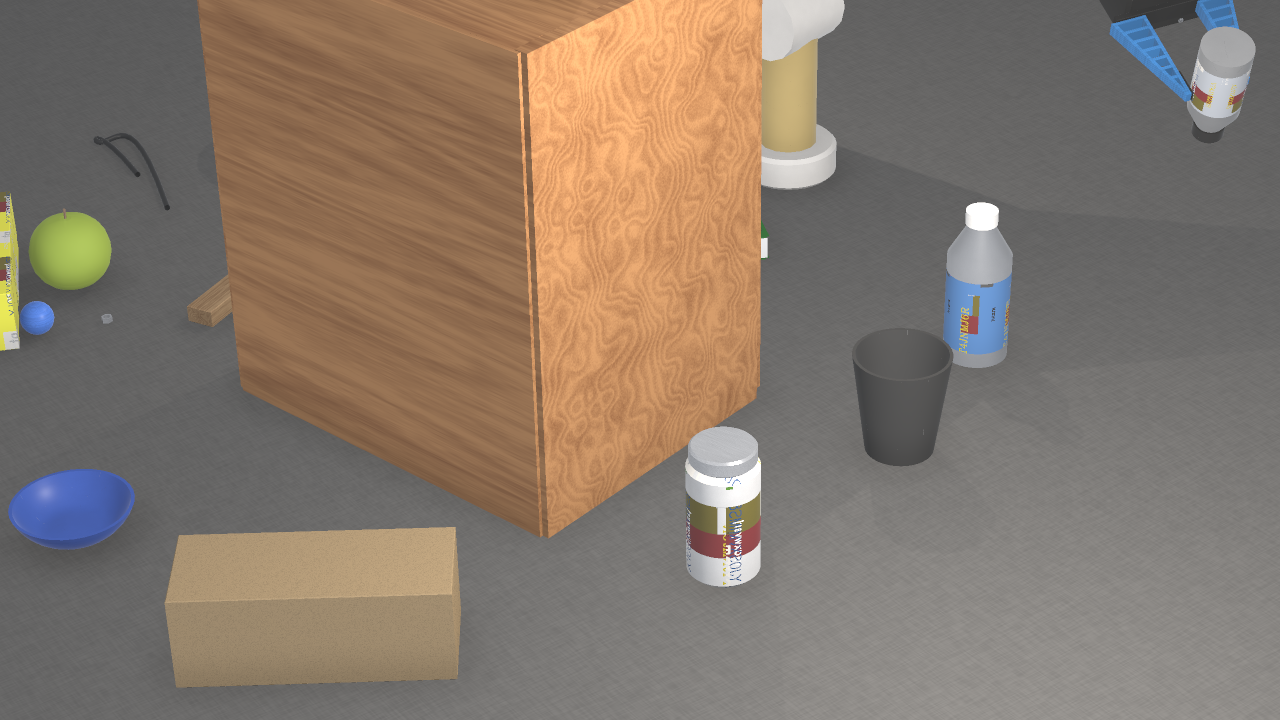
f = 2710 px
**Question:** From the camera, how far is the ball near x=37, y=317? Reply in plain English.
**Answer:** 2.59 m.

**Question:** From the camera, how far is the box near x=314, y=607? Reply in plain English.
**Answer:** 2.11 m.

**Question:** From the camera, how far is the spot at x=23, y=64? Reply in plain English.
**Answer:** 3.13 m.

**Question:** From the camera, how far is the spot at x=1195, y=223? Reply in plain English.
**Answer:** 2.76 m.

